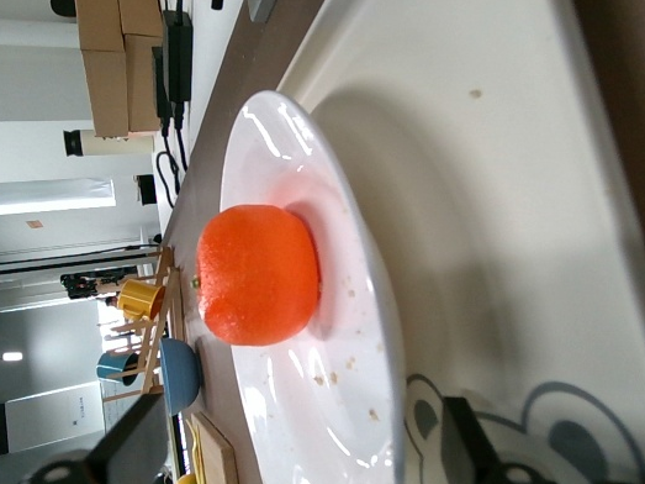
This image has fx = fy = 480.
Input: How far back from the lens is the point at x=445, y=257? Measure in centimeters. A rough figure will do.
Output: 15
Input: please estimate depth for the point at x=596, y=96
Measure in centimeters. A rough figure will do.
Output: 10
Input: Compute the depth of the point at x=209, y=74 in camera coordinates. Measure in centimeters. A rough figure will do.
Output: 53
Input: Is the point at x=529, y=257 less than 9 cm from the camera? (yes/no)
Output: no
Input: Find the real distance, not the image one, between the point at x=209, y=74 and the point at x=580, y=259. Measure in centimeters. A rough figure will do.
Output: 50
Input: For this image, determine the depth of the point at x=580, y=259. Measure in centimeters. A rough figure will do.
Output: 10
